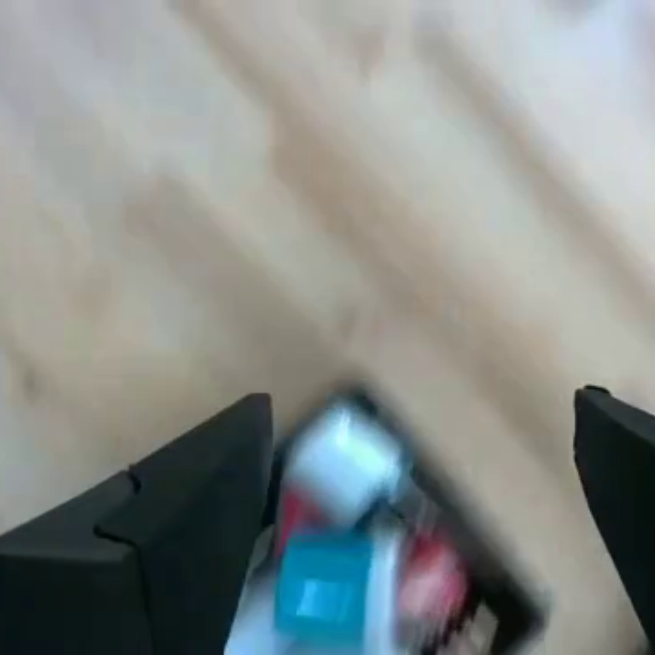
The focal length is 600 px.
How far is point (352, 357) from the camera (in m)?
0.245
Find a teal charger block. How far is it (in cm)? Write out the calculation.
Pixel: (321, 594)
Opposite edges: (279, 583), (366, 592)
Apparent size = √((366 − 279)² + (592 − 583)²) = 87 px
Actual size ≈ 2.7 cm
Distance = focal length × actual size / apparent size = 600 × 2.7 / 87 = 18.6 cm
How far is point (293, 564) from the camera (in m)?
0.183
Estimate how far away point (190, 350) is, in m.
0.230
